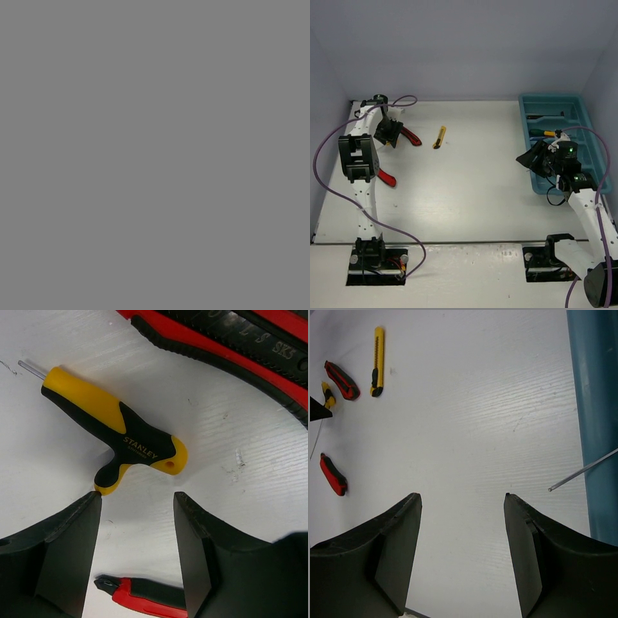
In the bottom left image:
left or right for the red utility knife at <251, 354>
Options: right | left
right
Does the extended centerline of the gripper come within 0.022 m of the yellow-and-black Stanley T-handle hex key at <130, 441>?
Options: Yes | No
No
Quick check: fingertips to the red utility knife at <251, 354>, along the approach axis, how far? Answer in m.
0.012 m.
